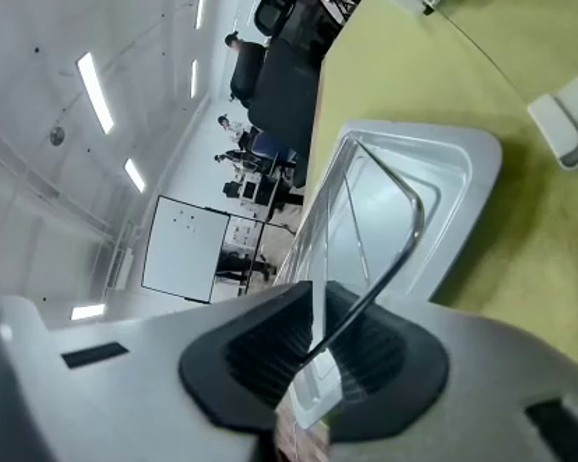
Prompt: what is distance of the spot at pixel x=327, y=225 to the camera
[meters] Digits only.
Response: 0.292

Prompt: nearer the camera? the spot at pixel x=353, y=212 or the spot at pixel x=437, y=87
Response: spot at pixel x=437, y=87

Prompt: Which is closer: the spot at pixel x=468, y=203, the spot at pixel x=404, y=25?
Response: spot at pixel x=468, y=203

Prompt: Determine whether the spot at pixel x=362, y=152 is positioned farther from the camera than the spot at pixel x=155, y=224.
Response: No

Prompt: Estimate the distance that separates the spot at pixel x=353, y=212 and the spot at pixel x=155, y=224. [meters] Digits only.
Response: 2.849

